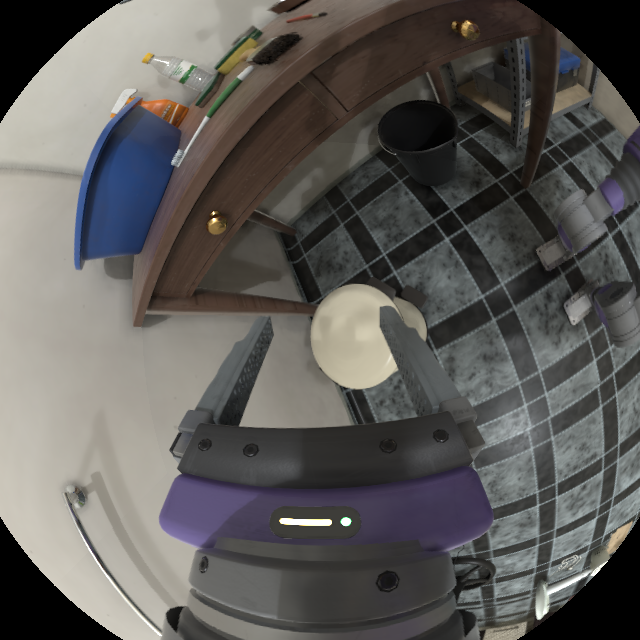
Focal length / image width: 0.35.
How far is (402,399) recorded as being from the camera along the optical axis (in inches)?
31.08

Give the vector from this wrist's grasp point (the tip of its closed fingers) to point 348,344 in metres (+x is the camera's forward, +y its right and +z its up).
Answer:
(0.328, 0.059, -0.053)

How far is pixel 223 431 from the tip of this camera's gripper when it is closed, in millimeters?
119

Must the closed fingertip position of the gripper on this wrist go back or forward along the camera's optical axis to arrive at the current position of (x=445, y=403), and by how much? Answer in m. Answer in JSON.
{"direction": "back", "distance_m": 0.098}

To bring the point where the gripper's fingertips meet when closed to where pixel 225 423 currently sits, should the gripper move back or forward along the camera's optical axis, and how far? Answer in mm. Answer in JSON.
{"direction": "back", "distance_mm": 87}

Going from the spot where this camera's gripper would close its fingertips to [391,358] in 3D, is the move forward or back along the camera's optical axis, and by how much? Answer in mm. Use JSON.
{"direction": "forward", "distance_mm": 287}

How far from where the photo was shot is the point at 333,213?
0.985 metres

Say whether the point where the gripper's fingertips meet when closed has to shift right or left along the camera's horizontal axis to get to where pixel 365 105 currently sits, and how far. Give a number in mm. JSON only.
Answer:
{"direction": "right", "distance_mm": 57}

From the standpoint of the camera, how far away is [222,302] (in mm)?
542

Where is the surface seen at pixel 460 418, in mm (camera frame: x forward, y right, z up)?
(62, 48, -34)

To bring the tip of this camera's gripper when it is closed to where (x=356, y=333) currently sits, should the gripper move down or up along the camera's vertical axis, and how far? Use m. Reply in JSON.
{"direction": "down", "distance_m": 0.028}

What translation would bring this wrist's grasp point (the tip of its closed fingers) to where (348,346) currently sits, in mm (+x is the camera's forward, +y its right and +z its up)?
(328, 59, -58)

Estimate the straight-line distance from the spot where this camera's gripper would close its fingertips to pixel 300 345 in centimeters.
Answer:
69.1

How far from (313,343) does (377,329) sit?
179 mm

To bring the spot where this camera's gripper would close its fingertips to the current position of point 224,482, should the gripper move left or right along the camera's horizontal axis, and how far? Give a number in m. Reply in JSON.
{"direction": "left", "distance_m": 0.028}

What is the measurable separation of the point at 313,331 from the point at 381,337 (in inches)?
7.21

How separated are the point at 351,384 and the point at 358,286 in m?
0.228

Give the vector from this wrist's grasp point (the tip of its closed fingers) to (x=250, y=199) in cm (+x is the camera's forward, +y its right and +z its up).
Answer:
(13.3, -11.0, 18.5)

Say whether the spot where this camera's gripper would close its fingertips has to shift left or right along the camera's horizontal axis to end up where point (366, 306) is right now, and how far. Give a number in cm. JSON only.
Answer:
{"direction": "right", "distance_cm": 9.7}

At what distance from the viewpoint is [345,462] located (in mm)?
48
